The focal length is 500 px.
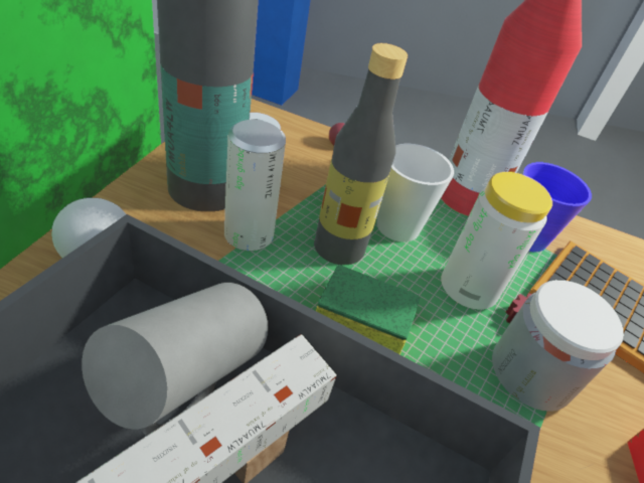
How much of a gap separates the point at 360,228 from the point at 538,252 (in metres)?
0.263

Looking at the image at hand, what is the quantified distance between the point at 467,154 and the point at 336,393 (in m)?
0.344

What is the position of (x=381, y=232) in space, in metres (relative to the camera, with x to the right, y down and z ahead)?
(0.073, -0.010, 0.605)

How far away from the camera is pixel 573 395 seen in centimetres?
43.8

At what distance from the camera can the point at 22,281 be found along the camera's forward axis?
478 millimetres

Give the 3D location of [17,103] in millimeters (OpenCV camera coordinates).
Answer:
(-348, -159, 607)

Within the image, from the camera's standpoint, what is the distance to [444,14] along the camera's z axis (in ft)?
8.601

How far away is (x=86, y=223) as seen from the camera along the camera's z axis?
456mm

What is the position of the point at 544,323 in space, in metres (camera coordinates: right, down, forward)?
(0.187, 0.069, 0.408)

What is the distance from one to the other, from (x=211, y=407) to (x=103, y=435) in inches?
4.51

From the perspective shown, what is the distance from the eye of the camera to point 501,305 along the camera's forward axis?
1.801 ft

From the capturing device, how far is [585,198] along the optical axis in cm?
58.6

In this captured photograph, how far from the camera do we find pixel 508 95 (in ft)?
1.790

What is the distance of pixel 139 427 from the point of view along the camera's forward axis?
31.9 cm

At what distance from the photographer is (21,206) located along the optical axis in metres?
0.672

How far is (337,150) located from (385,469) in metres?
0.280

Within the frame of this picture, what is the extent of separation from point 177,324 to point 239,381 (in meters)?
0.056
